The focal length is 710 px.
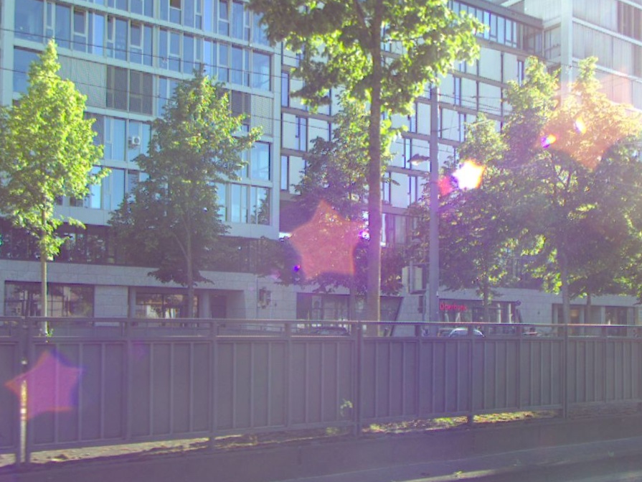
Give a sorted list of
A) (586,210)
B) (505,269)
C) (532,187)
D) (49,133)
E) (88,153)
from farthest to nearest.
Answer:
(505,269)
(532,187)
(586,210)
(88,153)
(49,133)

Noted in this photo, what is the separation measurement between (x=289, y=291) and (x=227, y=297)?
4.48 meters

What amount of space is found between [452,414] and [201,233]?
26080 mm

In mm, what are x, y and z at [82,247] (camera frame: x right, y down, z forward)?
(-14597, 342, 41718)

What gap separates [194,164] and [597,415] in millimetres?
24961

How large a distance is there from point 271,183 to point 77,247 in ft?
44.5

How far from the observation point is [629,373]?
28.5ft

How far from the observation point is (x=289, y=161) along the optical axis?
51.6 metres

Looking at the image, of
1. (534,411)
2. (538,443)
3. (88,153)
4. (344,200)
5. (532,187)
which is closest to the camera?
(538,443)

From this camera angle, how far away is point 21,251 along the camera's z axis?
129 ft

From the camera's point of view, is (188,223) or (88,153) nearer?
(88,153)

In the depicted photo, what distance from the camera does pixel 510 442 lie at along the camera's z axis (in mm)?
7133

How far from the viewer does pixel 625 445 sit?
7.62m

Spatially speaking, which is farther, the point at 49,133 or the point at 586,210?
the point at 586,210

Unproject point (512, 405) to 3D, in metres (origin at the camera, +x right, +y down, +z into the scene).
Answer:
(1.92, 1.62, 7.42)

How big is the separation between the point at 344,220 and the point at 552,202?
528 inches

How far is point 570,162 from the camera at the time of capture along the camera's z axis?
2863 centimetres

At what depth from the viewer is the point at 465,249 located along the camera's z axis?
4135 centimetres

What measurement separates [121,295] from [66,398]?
1577 inches

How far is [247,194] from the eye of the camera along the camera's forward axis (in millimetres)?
46724

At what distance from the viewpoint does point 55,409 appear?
4520 mm

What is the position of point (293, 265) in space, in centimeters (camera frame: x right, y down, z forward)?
(-153, 125, 3766)
